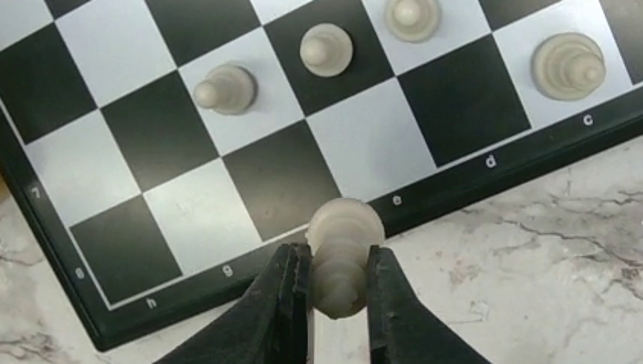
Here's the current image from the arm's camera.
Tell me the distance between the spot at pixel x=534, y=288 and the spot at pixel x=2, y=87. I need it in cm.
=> I get 19.4 cm.
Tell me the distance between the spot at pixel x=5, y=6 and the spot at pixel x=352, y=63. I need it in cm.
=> I get 11.7 cm.
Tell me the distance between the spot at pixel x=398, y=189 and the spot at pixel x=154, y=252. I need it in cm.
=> I get 8.7 cm.
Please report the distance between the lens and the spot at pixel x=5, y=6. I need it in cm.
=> I'd estimate 22.3 cm.
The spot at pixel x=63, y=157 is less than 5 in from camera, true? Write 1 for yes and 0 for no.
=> 0
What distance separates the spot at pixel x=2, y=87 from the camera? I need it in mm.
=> The depth is 230 mm.
